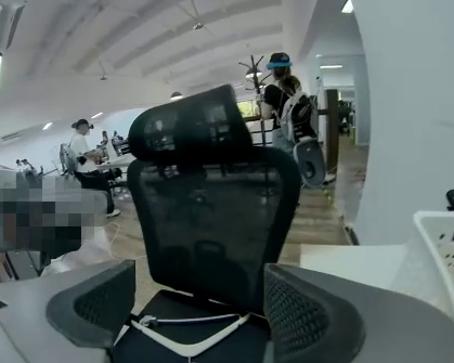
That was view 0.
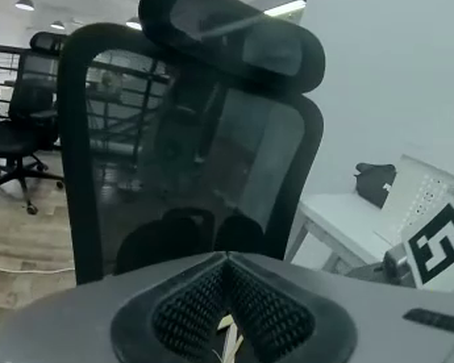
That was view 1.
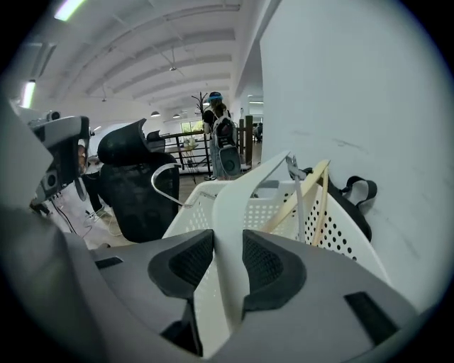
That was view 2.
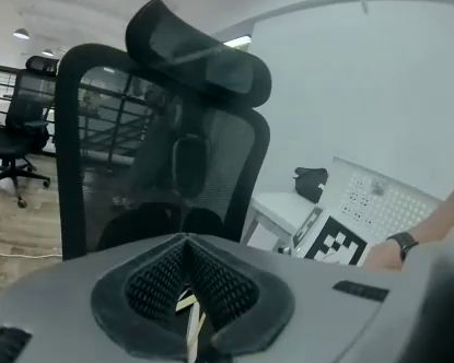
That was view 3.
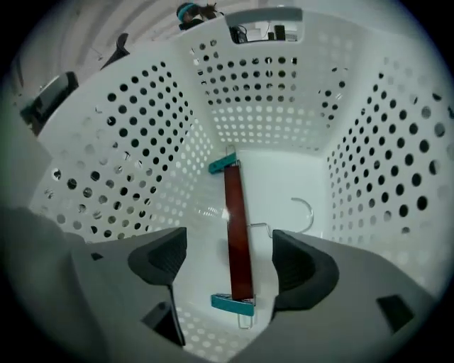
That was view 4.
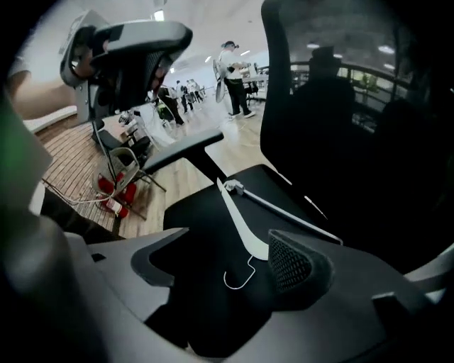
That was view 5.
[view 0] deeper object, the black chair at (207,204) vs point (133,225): point (133,225)
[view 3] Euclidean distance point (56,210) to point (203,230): 1248 mm
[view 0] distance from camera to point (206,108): 352 mm
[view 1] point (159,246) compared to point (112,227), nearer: point (112,227)
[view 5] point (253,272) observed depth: 182 mm
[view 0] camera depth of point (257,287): 425 mm
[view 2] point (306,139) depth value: 491 mm
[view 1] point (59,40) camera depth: 996 mm
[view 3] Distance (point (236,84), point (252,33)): 1568 mm
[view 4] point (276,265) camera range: 67 mm
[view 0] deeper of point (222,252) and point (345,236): point (345,236)
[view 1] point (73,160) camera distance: 222 mm
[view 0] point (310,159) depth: 1470 mm
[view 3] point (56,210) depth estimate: 831 mm
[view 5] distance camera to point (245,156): 1224 mm
